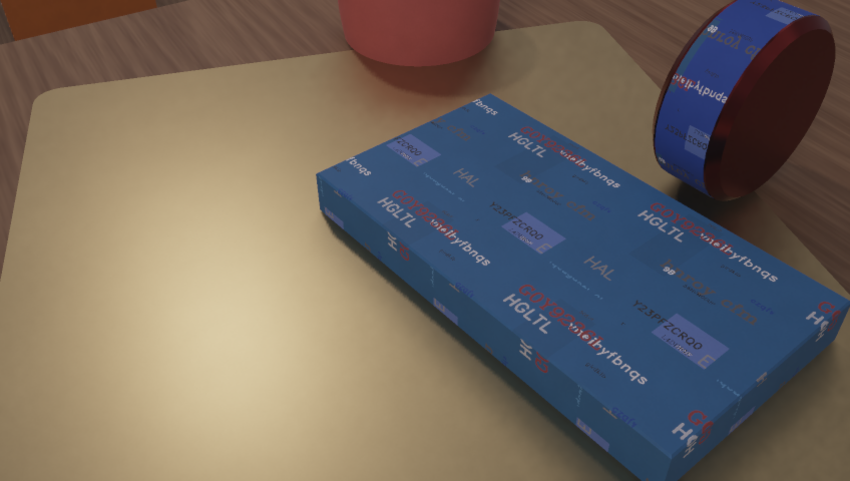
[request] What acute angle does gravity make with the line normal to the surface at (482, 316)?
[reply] 90 degrees.
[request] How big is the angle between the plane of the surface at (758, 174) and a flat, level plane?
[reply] 90 degrees.
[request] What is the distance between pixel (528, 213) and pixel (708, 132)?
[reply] 3.1 inches.
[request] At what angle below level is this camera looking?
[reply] 41 degrees.
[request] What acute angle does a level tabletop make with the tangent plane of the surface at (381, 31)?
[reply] 86 degrees.
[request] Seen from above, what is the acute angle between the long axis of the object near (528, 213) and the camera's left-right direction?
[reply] 50 degrees.
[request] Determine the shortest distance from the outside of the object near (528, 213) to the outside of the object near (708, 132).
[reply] 0.6 inches.
